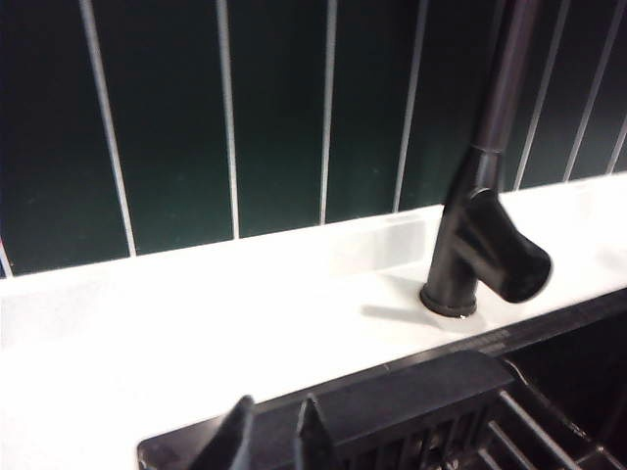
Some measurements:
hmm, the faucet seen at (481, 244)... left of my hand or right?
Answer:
Pretty sure it's right.
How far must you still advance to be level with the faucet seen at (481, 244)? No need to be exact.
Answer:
Looks like 21 cm.
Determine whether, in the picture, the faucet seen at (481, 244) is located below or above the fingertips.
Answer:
In the picture, the faucet seen at (481, 244) is above the fingertips.
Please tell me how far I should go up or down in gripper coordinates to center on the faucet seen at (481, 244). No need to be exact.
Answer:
The gripper should go 8 cm down.
